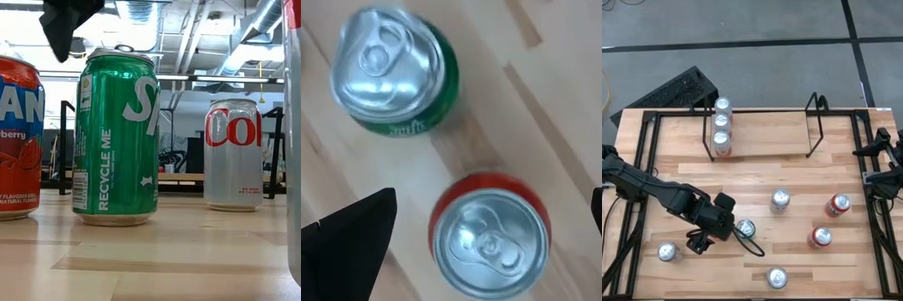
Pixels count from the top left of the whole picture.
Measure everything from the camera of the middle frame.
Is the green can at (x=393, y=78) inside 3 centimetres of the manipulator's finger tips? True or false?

False.

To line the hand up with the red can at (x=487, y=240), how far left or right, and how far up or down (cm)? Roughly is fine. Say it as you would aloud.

Left by zero centimetres, down by two centimetres.

